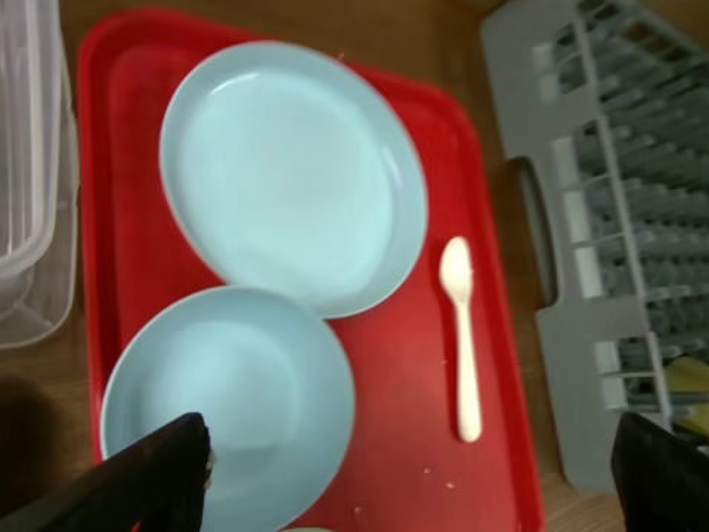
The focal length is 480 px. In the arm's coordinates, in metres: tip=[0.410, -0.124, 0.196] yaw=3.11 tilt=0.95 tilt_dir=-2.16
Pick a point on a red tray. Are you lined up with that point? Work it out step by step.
Red tray: at (420, 481)
Where the gripper would land if lowered vertically: (183, 422)
Gap right in the image ≈ 0.161 m
Gap up in the image ≈ -0.039 m
Image right, in the arm's axes = (cos(yaw), sin(yaw)) = (cos(3.11), sin(3.11)) = (-1.000, 0.032)
Image up, in the arm's axes = (-sin(yaw), cos(yaw)) = (-0.032, -1.000)
Move = gap right * image right + gap up * image up = 0.161 * (-1.000, 0.032) + (-0.039) * (-0.032, -1.000) = (-0.160, 0.044) m
Target = tip + move = (0.410, -0.124) + (-0.160, 0.044) = (0.250, -0.080) m
Distance to move = sqrt((-0.160)^2 + 0.044^2) = 0.166 m
Lined up (within 0.02 m)? 0.166 >= 0.02, so no
